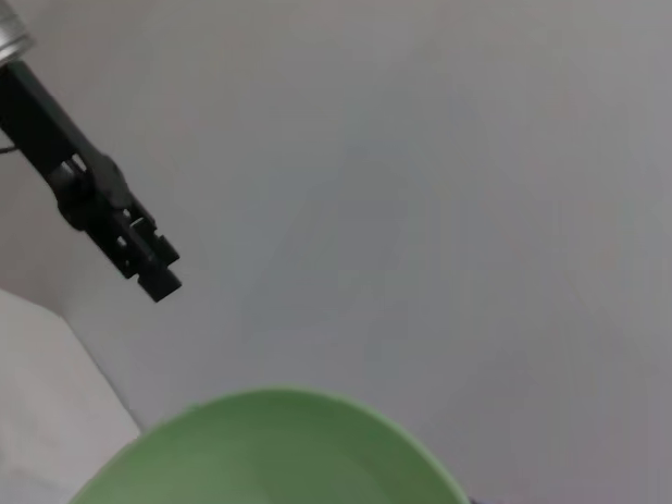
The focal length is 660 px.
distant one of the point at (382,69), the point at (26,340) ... The point at (26,340)
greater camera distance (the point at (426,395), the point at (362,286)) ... The point at (362,286)
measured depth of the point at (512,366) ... 49.8 cm
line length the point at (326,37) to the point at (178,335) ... 36.1 cm
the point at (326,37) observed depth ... 68.2 cm
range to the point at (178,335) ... 74.3 cm
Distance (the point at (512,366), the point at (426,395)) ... 7.5 cm
